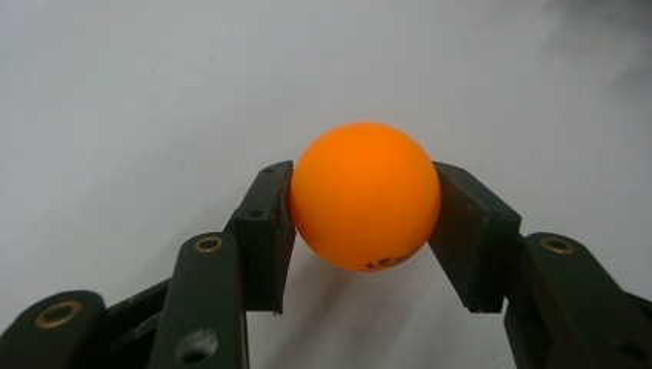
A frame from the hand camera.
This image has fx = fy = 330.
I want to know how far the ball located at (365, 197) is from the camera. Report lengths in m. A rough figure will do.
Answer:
0.07
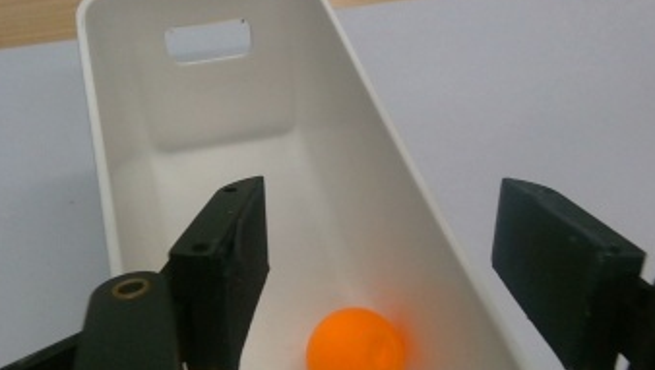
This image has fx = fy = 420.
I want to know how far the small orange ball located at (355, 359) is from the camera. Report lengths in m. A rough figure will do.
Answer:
0.17
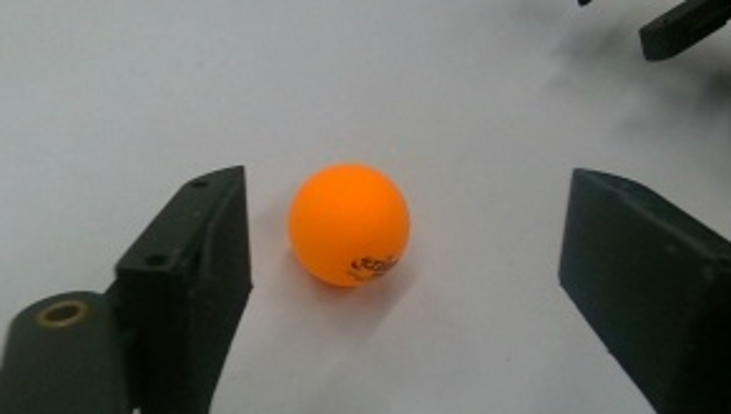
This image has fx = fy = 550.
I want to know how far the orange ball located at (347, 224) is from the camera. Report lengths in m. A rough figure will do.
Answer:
0.17
